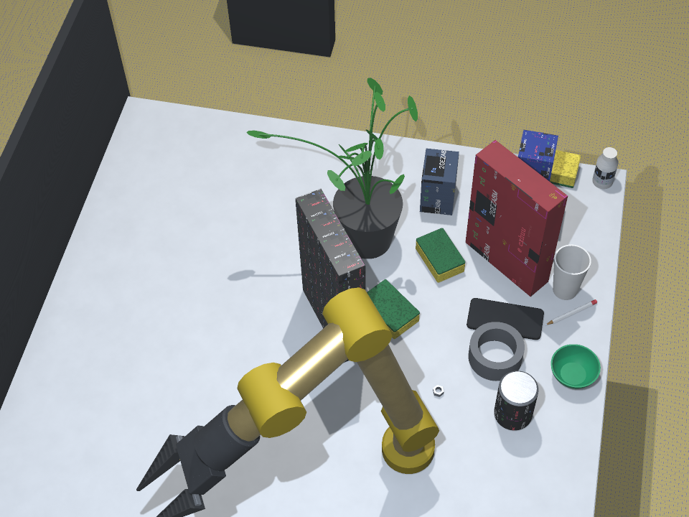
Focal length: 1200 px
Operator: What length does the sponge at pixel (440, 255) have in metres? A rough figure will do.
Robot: 0.1 m
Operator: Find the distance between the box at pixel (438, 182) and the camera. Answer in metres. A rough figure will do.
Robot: 2.5 m
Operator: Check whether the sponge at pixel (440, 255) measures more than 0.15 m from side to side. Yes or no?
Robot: no
